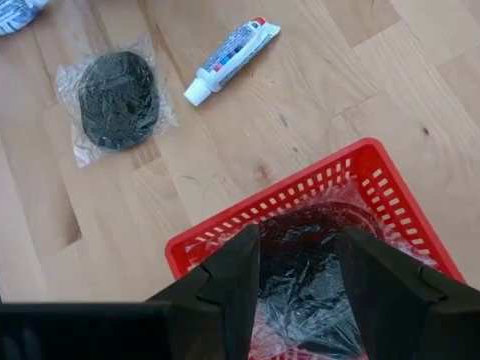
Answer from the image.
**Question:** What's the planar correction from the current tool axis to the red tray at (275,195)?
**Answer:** 0.6 centimeters left and 2.5 centimeters down.

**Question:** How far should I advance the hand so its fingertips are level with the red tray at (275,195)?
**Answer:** 9.8 centimeters.

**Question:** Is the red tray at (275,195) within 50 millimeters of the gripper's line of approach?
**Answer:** Yes.

